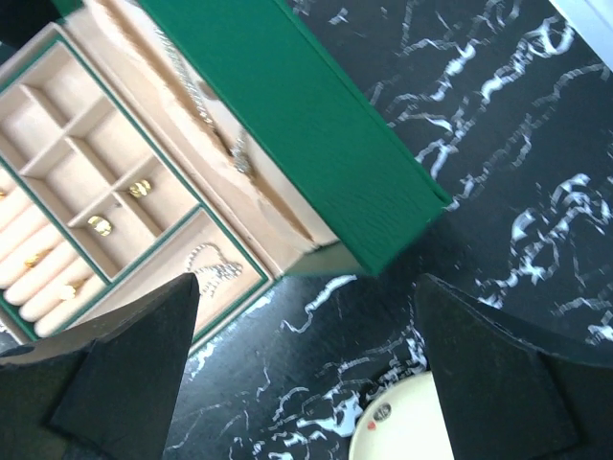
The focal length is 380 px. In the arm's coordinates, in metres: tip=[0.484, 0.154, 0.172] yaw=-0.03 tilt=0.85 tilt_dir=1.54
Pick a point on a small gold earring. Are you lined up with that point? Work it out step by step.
Small gold earring: pixel (33, 261)
Going straight down, the gripper lands at: (306, 268)
Error right in the image ~ -0.189 m
Error up in the image ~ -0.001 m
Image right, in the arm's axes = (cos(yaw), sin(yaw)) = (cos(-0.03), sin(-0.03)) = (1.000, -0.030)
Image up, in the arm's axes = (-sin(yaw), cos(yaw)) = (0.030, 1.000)
Move = error right * image right + error up * image up = -0.189 * (1.000, -0.030) + (-0.001) * (0.030, 1.000) = (-0.189, 0.005) m
Goal = tip + move = (0.484, 0.154) + (-0.189, 0.005) = (0.295, 0.159) m
Distance to move = sqrt((-0.189)**2 + 0.005**2) = 0.189 m
Lined up (within 0.02 m)? 0.189 >= 0.02, so no
